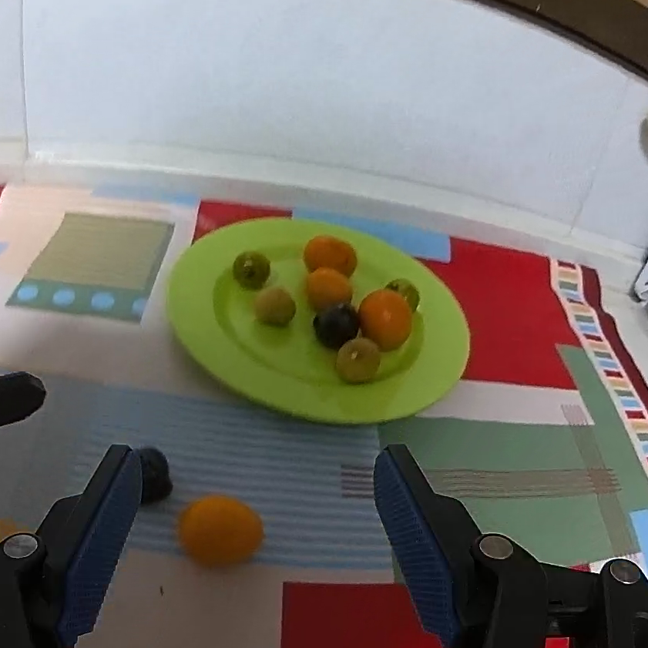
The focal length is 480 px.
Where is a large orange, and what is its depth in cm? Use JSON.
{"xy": [385, 314], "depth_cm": 30.1}
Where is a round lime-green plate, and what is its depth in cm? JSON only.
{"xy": [278, 367], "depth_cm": 29.6}
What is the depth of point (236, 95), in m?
0.38
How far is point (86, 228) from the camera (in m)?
0.40
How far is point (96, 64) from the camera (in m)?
0.36
